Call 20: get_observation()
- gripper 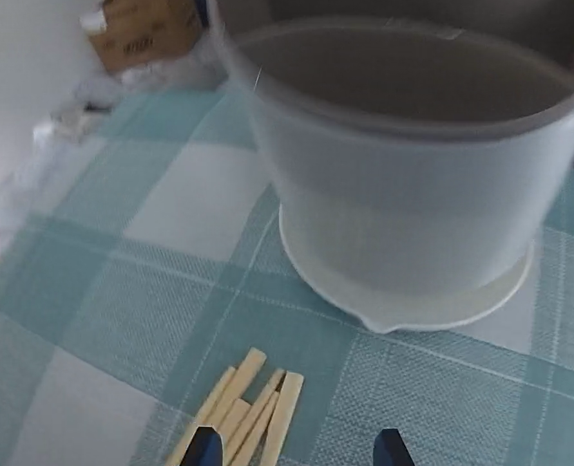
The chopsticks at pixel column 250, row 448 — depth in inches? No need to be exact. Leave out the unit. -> 5
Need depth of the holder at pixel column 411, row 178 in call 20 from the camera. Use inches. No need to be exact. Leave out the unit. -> 3
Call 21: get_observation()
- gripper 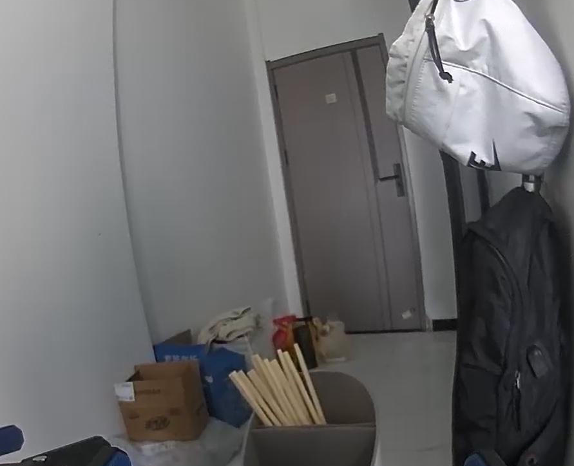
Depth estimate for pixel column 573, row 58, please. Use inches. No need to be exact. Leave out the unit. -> 12
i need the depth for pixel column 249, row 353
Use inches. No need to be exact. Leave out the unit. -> 61
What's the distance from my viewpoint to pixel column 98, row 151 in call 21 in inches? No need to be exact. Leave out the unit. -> 53
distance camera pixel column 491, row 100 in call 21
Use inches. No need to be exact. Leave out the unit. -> 15
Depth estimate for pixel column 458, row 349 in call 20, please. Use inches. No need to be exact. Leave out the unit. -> 5
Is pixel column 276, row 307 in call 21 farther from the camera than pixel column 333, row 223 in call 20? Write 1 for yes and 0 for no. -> 1
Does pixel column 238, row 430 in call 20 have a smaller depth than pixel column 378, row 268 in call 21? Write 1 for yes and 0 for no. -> 1
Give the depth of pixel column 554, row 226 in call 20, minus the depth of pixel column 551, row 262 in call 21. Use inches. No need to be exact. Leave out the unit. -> -9
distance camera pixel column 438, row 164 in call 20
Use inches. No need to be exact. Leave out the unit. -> 3
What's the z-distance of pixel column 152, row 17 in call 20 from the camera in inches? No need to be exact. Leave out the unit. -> 34
